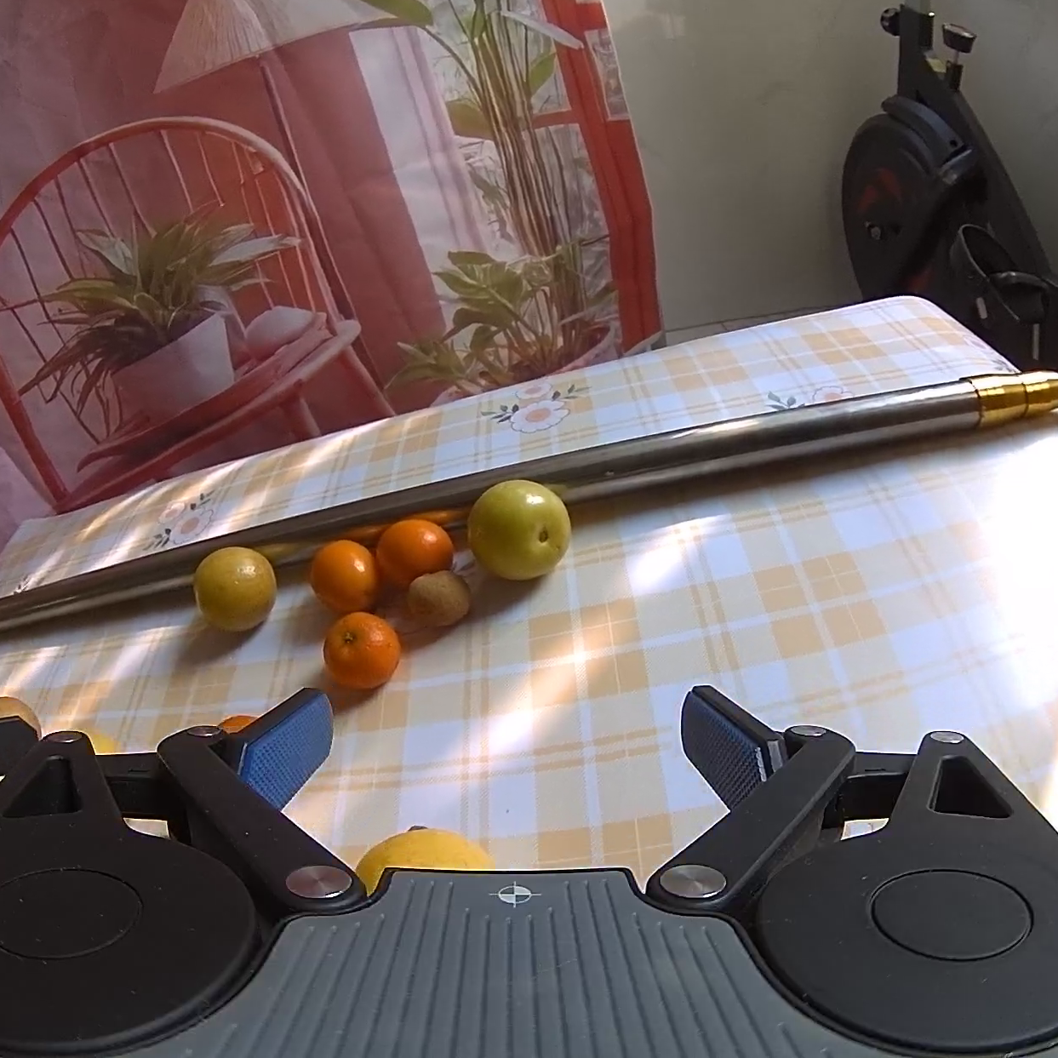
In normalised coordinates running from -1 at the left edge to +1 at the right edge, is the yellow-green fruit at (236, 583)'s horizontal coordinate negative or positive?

Negative

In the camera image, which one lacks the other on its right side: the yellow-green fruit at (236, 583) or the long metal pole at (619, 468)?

The long metal pole

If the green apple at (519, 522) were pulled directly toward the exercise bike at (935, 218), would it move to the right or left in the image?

Right

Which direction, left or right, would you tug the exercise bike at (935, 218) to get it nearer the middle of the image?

Left

